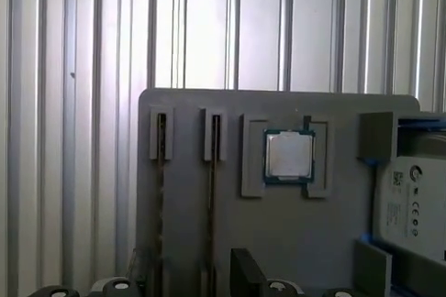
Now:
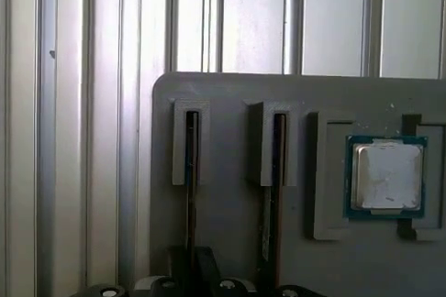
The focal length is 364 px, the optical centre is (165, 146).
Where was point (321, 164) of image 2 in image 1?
[246, 147]
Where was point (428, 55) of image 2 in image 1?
[322, 76]
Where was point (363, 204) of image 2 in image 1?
[273, 173]
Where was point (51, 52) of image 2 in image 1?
[72, 74]
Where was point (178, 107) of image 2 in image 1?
[153, 111]
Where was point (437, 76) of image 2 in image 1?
[328, 90]
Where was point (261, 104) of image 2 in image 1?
[204, 109]
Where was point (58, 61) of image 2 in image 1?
[76, 81]
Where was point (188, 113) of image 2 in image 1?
[159, 115]
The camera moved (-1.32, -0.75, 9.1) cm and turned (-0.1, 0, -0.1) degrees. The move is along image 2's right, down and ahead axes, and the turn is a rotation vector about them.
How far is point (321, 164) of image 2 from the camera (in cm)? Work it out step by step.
Same point in image 1: (246, 147)
Lens distortion: small
With the camera's turn undone = (246, 147) rotated by (0.1, 0, 0.1) degrees = (246, 147)
Shift in x = 246 - 321 = -75 px
Pixels from centre = 246 - 165 = 81 px
Depth = (focal length * move right - pixels from centre * move ahead) / shift = (364 * (-1.32) - 81 * 9.1) / (-75) = (-480.48 - 737.1) / (-75) = -1217.58 / (-75) = 16.2 cm
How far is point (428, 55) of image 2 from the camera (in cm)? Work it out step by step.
Same point in image 1: (322, 76)
Lens distortion: small
With the camera's turn undone = (322, 76) rotated by (0.1, 0, 0.1) degrees = (322, 76)
Shift in x = 322 - 428 = -106 px
Pixels from centre = 322 - 165 = 157 px
Depth = (focal length * move right - pixels from centre * move ahead) / shift = (364 * (-1.32) - 157 * 9.1) / (-106) = (-480.48 - 1428.7) / (-106) = -1909.18 / (-106) = 18.0 cm
